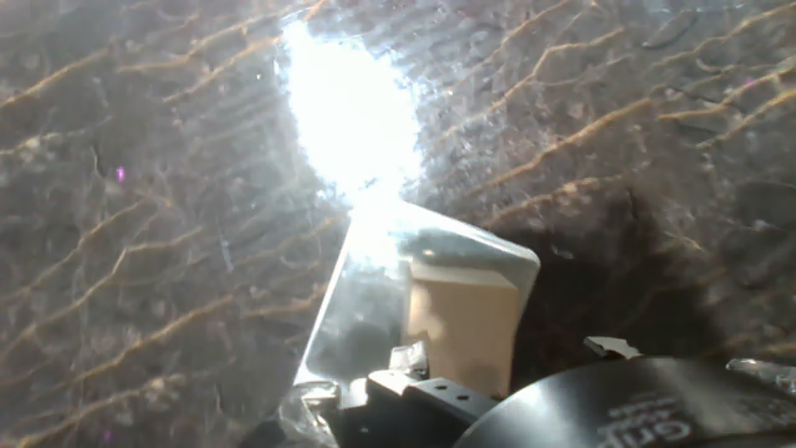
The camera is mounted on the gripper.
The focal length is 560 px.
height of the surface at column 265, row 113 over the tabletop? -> 0.000 metres
